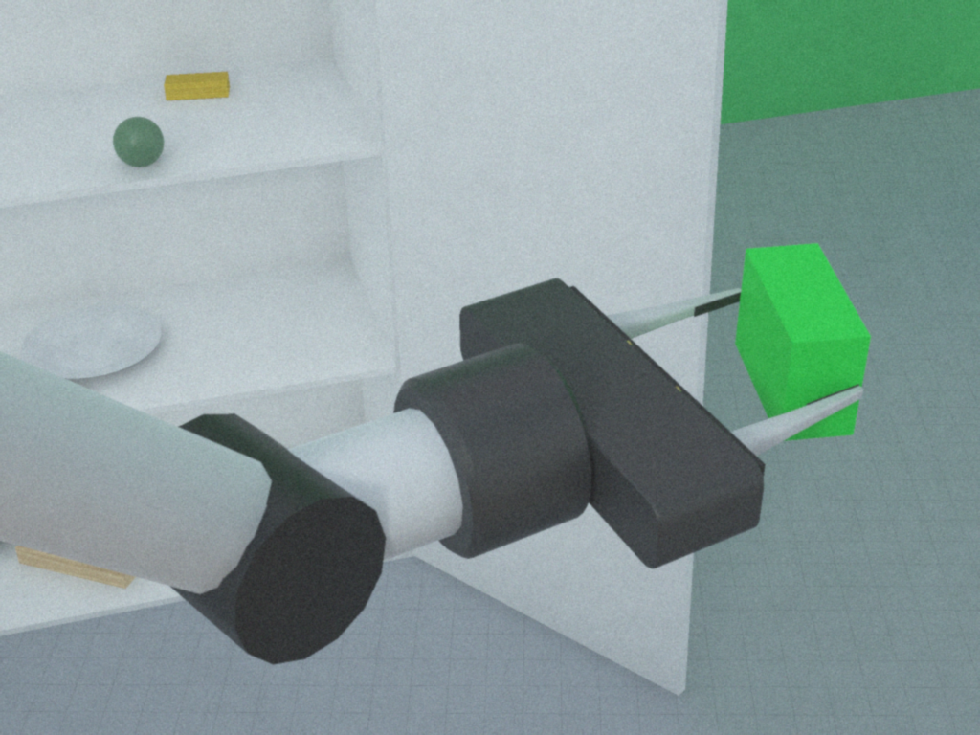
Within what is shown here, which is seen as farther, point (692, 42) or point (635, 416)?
point (692, 42)

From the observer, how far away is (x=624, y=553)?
179.7 centimetres

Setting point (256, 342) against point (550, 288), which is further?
point (256, 342)

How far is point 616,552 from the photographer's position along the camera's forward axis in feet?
5.921

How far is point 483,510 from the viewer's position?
0.534 metres

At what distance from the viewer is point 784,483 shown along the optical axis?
2200 millimetres

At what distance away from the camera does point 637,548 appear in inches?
21.38

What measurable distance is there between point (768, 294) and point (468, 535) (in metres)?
0.162

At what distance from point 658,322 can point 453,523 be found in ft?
0.469

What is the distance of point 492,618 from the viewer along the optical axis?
1.976 meters

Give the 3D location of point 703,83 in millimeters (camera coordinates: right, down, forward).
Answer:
(200, -266, 1428)

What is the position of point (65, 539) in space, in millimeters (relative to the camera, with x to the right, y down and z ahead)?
(-119, 48, 427)

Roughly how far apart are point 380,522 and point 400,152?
49.35 inches

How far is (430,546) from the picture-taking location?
204.7 cm

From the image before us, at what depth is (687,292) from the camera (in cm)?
155.4

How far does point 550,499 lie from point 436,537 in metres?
0.043

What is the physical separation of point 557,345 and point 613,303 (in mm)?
1039

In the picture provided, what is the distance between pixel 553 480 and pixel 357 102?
1.384m

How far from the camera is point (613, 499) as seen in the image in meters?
0.548

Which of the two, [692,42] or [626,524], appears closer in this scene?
[626,524]

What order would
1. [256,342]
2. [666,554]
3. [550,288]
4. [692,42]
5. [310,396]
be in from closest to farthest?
1. [666,554]
2. [550,288]
3. [692,42]
4. [256,342]
5. [310,396]

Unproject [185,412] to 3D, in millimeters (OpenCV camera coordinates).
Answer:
(-444, 66, 2220)

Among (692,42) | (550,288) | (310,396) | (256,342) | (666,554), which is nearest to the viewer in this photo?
(666,554)
